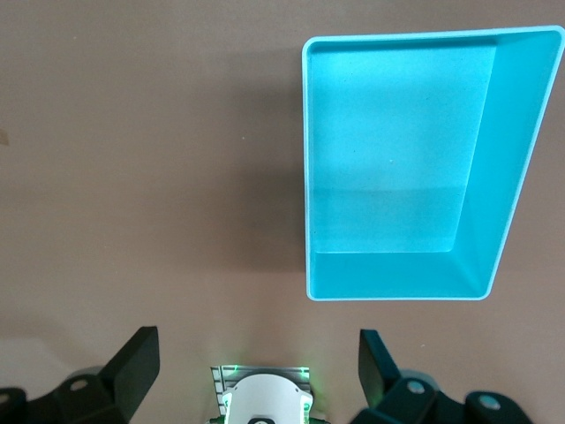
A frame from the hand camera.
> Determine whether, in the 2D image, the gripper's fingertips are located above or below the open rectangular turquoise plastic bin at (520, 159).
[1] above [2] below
2
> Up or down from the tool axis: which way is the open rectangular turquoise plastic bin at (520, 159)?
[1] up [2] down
1
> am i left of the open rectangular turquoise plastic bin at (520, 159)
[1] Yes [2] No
1
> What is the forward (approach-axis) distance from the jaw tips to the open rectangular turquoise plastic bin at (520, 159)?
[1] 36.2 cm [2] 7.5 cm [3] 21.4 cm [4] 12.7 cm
3
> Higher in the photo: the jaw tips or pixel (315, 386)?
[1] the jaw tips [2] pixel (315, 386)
1
